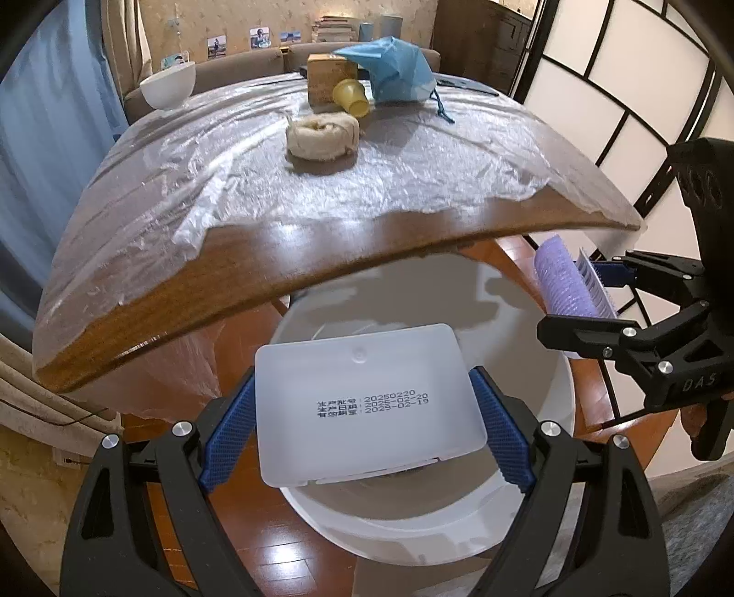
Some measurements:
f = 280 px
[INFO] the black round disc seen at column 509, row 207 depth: No black round disc in view.
[INFO] est. distance the surface at column 130, row 306 to the plastic-covered table seen at column 257, row 257: 8.4 cm.
